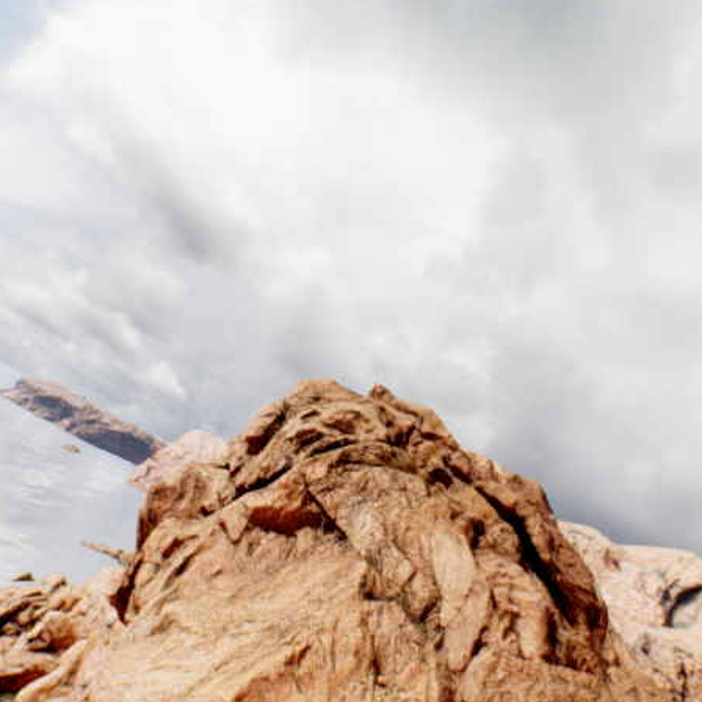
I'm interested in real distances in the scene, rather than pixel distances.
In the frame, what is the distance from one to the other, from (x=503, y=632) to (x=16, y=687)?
4667cm

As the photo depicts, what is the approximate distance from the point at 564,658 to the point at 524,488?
1717 centimetres

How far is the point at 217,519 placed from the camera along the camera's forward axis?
3297 centimetres

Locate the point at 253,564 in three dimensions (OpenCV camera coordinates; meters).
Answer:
(-6.01, 13.11, 31.51)

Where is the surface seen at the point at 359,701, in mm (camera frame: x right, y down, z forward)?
(371, 17020, 25785)

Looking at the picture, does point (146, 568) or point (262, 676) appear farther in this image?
point (146, 568)

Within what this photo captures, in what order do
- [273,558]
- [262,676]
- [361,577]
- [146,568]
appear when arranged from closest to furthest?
1. [262,676]
2. [361,577]
3. [273,558]
4. [146,568]

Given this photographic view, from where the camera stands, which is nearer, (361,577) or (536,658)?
(361,577)

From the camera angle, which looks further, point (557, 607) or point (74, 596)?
point (74, 596)

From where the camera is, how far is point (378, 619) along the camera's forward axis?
28.4 m

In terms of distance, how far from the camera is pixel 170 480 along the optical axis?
50085 mm

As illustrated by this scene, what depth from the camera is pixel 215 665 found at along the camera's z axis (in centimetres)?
2589

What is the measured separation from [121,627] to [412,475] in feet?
98.6

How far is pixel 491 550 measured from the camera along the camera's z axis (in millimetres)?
37031

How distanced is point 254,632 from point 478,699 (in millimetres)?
12661

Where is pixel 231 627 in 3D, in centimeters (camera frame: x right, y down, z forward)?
(-643, 1479, 2779)

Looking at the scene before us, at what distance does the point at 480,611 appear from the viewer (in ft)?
104

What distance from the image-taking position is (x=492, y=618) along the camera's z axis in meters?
32.1

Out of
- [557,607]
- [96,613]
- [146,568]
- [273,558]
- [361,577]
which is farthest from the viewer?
[96,613]

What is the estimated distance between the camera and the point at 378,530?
32.3 meters

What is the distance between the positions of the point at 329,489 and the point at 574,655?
21343 millimetres

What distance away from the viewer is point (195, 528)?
32.5 m

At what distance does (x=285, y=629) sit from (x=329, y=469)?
10.0 meters
